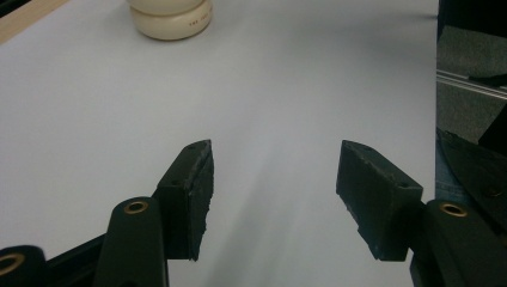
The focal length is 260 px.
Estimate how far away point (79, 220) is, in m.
0.195
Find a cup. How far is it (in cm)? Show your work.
Position in the image: (170, 18)
Edge pixels: (133, 20), (209, 20)
Size in pixels = 209 - 133 = 76 px
True size ≈ 9.0 cm
Depth = focal length · true size / size in pixels = 260 · 9.0 / 76 = 30.8 cm
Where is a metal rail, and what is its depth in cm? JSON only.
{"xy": [472, 84], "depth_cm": 111.7}
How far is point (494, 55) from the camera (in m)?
1.240
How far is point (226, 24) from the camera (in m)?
0.338
